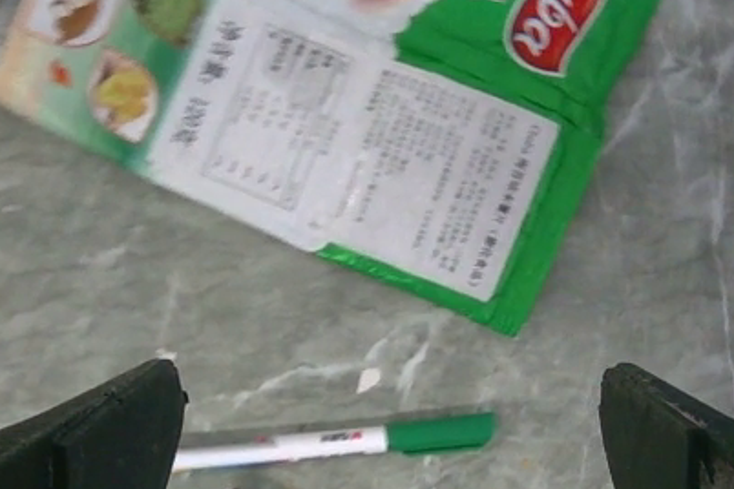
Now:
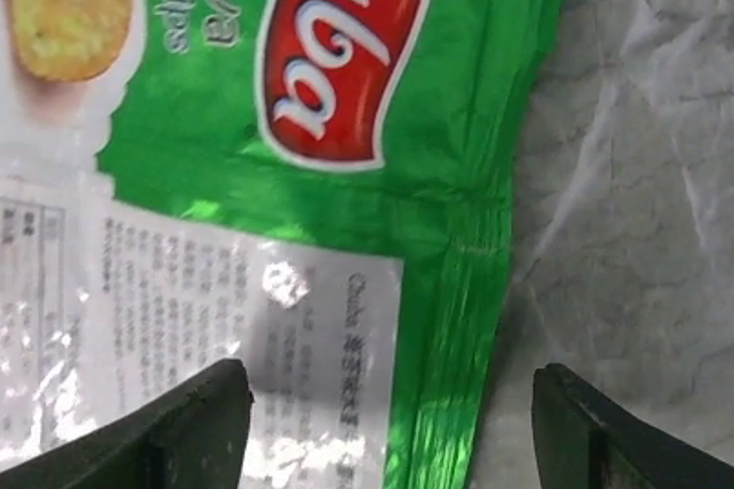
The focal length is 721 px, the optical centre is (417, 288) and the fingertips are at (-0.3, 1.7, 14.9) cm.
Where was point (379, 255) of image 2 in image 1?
[549, 120]
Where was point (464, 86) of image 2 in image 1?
[602, 56]
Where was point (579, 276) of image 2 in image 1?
[622, 168]
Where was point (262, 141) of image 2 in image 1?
[504, 48]
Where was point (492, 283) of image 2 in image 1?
[594, 151]
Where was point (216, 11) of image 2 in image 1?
out of view
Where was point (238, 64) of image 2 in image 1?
[501, 11]
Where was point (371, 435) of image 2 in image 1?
[512, 220]
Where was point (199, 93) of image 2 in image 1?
[474, 19]
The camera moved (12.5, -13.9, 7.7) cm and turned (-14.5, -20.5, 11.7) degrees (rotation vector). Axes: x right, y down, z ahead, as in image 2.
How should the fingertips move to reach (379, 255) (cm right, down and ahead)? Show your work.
Match in image 1: (549, 120)
Lens distortion: small
Corrected for the turn = (549, 120) rotated by (14.5, 20.5, -11.7) degrees = (810, -194)
Parallax in y = -194 − 255 = -449 px
Pixels from centre = -194 − 288 = -482 px
Depth = (focal length × move down − pixels from centre × move ahead) ÷ parallax = (721 × (-13.9) − (-482) × 7.7) ÷ (-449) = (-10021.9 − (-3711.4)) ÷ (-449) = -6310.5 ÷ (-449) = 14.1 cm
Right of the camera = (x − centre x) × depth ÷ focal length = (379 − 417) × 14.1 ÷ 721 = -0.7 cm
Down from the camera = (y − centre y) × depth ÷ focal length = (255 − 288) × 14.1 ÷ 721 = -0.6 cm
From the fingertips = (right, down, depth) − fingertips = (-0.7, -0.6, 14.1) − (-0.3, 1.7, 14.9) = (-0.4, -2.3, -0.8) cm
Is that point where the fingertips would close? no
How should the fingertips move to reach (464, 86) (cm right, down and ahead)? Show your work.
Match in image 1: (602, 56)
Lens distortion: small
Corrected for the turn = (602, 56) rotated by (14.5, 20.5, -11.7) degrees = (879, -316)
Parallax in x = 879 − 464 = 415 px
Pixels from centre = 879 − 417 = 462 px
Depth = (focal length × move right − pixels from centre × move ahead) ÷ parallax = (721 × 12.5 − 462 × 7.7) ÷ 415 = (9012.5 − 3557.4) ÷ 415 = 5455.1 ÷ 415 = 13.1 cm
Right of the camera = (x − centre x) × depth ÷ focal length = (464 − 417) × 13.1 ÷ 721 = 0.9 cm
Down from the camera = (y − centre y) × depth ÷ focal length = (86 − 288) × 13.1 ÷ 721 = -3.7 cm
From the fingertips = (right, down, depth) − fingertips = (0.9, -3.7, 13.1) − (-0.3, 1.7, 14.9) = (1.2, -5.4, -1.8) cm
Is that point where the fingertips would close? no
